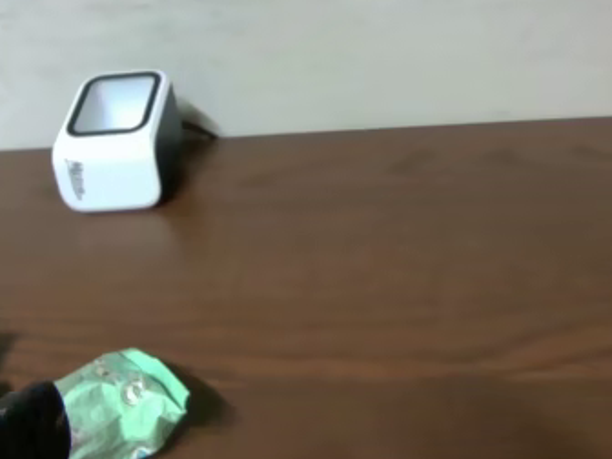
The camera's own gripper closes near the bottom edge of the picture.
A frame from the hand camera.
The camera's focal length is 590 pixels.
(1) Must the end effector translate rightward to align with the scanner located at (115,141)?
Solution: no
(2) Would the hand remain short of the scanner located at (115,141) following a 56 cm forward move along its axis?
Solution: no
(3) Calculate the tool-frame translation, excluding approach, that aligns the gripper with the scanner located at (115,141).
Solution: left 19.3 cm and down 6.3 cm
